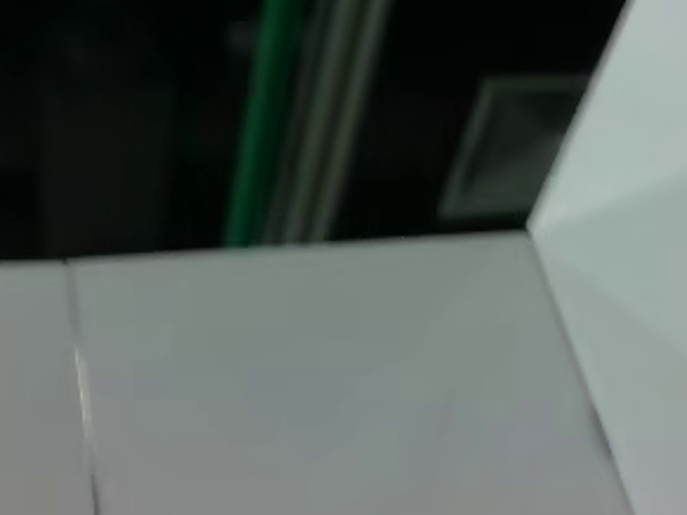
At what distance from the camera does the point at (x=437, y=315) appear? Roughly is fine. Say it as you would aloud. One thousand forty-six millimetres.
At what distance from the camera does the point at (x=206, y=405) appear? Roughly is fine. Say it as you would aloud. Nine hundred seventy millimetres.
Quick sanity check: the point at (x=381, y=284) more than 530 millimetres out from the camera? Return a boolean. True
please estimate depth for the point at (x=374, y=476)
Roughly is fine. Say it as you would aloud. Nine hundred sixty-seven millimetres.
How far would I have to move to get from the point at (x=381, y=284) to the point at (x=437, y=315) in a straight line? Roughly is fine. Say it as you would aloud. Forty-seven millimetres.
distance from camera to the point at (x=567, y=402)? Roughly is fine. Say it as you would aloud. One thousand twenty-eight millimetres.
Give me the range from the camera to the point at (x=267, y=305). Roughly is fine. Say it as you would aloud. One thousand nineteen millimetres.
